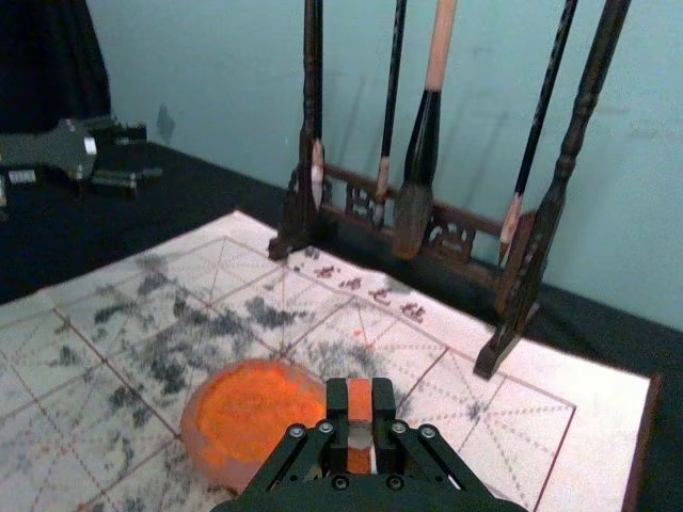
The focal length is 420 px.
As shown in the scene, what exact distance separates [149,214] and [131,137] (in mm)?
161

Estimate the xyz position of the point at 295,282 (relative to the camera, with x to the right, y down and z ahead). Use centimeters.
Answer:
(-4.5, 2.7, 43.8)

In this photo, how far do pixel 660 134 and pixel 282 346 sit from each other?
36.1cm

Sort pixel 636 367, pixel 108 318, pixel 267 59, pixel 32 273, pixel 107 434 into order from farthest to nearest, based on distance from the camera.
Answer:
pixel 267 59 → pixel 32 273 → pixel 108 318 → pixel 636 367 → pixel 107 434

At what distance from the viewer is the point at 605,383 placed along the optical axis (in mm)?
320

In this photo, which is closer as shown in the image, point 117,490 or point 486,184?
point 117,490

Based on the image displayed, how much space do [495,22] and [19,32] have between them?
0.896 meters

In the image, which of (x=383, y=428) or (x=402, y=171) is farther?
(x=402, y=171)

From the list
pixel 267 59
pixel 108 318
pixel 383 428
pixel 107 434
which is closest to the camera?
pixel 383 428

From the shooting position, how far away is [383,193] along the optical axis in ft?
1.261

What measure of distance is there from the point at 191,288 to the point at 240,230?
0.424ft

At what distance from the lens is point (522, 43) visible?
15.29 inches

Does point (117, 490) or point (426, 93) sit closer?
point (117, 490)

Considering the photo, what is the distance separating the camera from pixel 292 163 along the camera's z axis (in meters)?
0.631

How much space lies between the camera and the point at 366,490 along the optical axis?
97 mm

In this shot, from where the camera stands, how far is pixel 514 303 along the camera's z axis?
31.9cm

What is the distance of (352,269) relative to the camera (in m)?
0.460

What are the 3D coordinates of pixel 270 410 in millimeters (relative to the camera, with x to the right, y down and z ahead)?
(-46, 103, 281)

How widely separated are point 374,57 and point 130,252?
0.361m

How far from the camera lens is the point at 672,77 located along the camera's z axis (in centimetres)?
32.9

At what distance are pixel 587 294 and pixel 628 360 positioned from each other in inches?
3.67

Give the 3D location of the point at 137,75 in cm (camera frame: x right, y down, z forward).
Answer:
(-39.5, -35.6, 81.8)

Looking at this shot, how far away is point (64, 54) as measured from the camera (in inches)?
32.10
